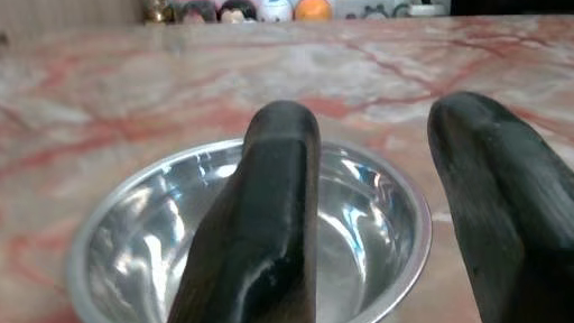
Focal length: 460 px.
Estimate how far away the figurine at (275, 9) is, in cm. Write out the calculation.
True span: about 9.0 cm
Edge pixels: (259, 9), (292, 9)
Span in pixels = 292 - 259 = 33 px
Distance from the camera = focal length * true span / span in pixels = 460 * 9.0 / 33 = 125.5 cm
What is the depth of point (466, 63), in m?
0.529
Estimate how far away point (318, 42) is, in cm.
62.8
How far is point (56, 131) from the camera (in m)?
0.399
